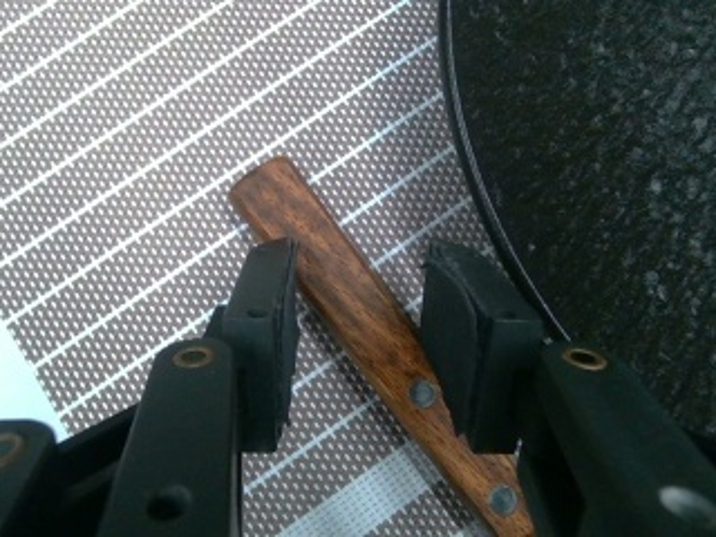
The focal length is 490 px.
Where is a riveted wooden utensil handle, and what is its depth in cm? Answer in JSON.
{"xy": [374, 325], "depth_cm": 9.7}
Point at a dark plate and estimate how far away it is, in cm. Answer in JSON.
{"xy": [656, 146], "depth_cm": 10.8}
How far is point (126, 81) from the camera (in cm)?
12.1
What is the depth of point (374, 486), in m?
0.114
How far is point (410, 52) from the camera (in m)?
0.123
